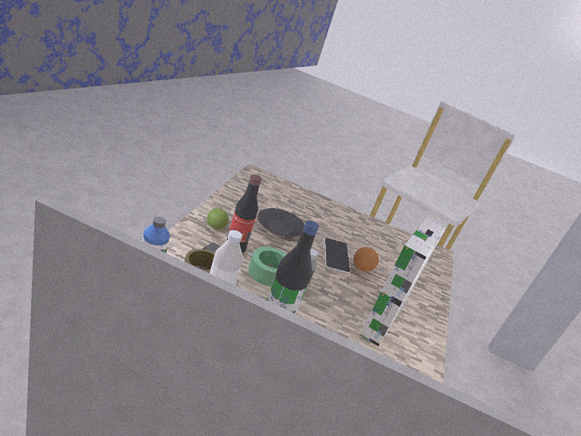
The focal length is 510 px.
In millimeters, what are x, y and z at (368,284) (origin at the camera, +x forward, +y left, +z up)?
(1479, -228, -194)

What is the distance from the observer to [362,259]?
4.882 feet

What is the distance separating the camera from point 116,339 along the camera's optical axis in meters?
0.905

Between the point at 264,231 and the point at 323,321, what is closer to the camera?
the point at 323,321

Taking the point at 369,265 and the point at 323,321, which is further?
the point at 369,265

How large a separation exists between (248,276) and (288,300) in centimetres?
24.7

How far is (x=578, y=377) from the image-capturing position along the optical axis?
2448 mm

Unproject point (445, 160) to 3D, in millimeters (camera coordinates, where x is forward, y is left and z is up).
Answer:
(2771, -851, 314)

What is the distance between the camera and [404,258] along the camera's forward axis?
3.761 ft

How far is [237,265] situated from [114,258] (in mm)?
358

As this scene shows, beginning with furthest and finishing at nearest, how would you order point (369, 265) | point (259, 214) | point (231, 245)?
point (259, 214)
point (369, 265)
point (231, 245)

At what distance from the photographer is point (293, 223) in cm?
162.7

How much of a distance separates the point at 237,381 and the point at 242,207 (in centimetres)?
57.9

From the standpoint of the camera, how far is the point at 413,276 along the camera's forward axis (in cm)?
115.1

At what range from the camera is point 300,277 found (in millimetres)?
1091

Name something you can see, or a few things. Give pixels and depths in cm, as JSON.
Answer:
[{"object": "phone", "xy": [336, 256], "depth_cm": 153.9}, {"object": "bottle", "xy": [246, 211], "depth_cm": 134.5}]

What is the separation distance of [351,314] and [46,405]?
74.2cm

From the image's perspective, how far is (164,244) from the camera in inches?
48.31
